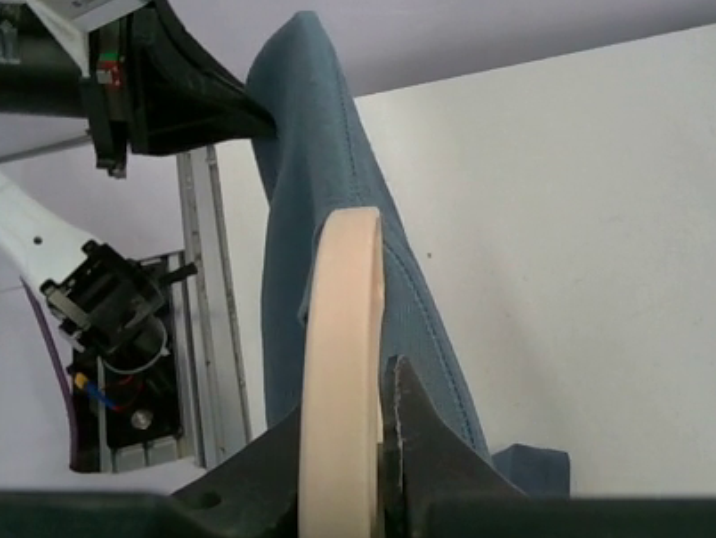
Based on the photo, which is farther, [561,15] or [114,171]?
[561,15]

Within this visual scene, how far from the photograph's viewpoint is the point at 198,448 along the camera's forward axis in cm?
65.2

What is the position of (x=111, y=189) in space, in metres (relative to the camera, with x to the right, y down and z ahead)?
(-0.285, -0.091, 0.831)

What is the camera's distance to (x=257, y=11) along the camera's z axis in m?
0.792

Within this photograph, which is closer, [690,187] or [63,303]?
[63,303]

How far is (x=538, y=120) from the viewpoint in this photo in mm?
824

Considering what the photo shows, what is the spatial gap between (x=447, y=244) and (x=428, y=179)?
0.307ft

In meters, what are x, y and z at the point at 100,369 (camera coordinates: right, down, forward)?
(-0.247, 0.097, 0.685)

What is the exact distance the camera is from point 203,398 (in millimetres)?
684

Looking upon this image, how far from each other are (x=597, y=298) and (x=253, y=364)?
1.143ft

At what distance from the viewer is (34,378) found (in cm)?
70.9

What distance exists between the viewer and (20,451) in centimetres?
66.7

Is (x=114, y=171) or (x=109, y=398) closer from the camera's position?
(x=114, y=171)

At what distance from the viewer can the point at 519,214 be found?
2.470ft

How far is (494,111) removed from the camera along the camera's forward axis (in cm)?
83.9

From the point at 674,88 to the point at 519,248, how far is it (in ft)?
1.017

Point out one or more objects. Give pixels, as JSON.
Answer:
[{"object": "curved wooden hanger", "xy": [348, 282]}]

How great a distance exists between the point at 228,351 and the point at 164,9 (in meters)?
0.408
